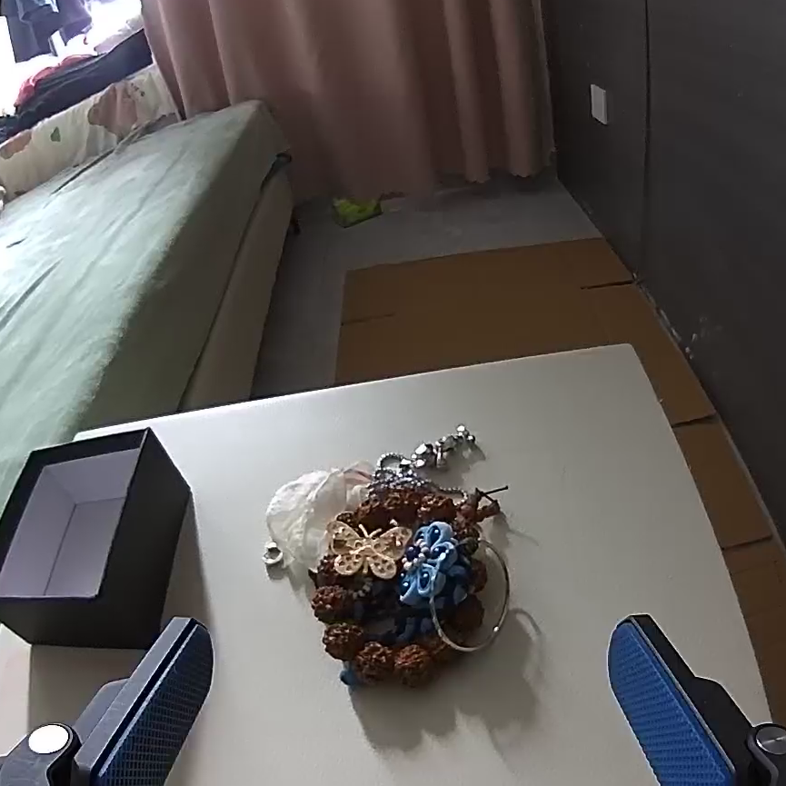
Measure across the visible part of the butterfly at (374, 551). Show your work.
Actual span ≈ 4.0 cm
Endpoints: (327, 546), (403, 555)
Apparent span = √((403 - 327)² + (555 - 546)²) = 77 px
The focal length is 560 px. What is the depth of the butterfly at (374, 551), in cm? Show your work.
Depth = focal length · actual span / apparent span = 560 · 4.0 / 77 = 29.1 cm
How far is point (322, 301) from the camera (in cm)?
131.7
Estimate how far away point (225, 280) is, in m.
0.87
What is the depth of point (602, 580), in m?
0.28
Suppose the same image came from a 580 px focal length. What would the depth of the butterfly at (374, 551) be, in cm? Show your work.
Depth = focal length · actual span / apparent span = 580 · 4.0 / 77 = 30.1 cm
